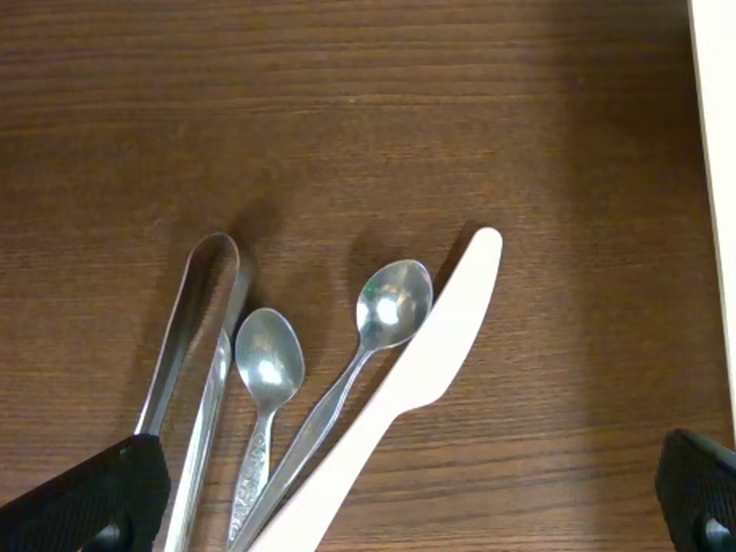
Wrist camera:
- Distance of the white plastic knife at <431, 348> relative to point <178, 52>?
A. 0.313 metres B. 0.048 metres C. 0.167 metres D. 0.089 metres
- C
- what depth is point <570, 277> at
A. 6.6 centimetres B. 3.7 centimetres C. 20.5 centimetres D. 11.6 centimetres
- C
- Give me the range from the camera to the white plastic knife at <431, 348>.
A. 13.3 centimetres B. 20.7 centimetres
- B
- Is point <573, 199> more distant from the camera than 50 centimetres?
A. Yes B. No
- B
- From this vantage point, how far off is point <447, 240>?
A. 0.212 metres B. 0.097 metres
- A
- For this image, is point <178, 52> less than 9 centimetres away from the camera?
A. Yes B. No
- B
